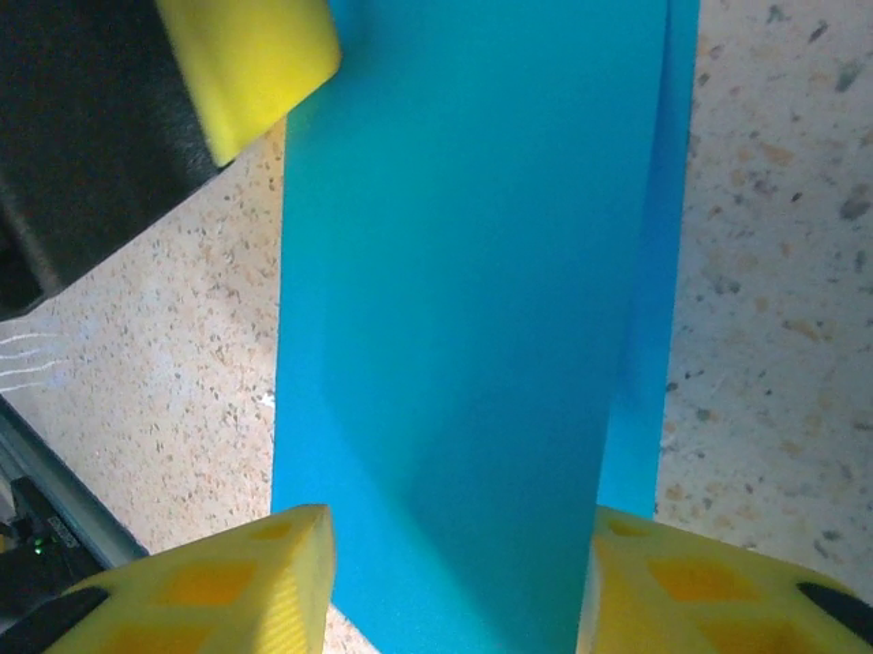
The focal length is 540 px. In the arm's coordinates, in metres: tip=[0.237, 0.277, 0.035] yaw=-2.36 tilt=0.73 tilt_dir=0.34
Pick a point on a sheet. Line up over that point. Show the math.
Sheet: at (450, 273)
Going straight down, the gripper lands at: (494, 498)
Error right in the image ≈ -0.014 m
Error up in the image ≈ 0.044 m
Image right, in the arm's axes = (cos(yaw), sin(yaw)) = (cos(-2.36), sin(-2.36)) = (-0.710, -0.704)
Image up, in the arm's axes = (-sin(yaw), cos(yaw)) = (0.704, -0.710)
Move = error right × image right + error up × image up = -0.014 × (-0.710, -0.704) + 0.044 × (0.704, -0.710) = (0.041, -0.021) m
Target = tip + move = (0.237, 0.277) + (0.041, -0.021) = (0.278, 0.256) m
Distance to move = √(0.041² + (-0.021)²) = 0.046 m
Lined up before moving (within 0.02 m)? 0.046 ≥ 0.02, so no
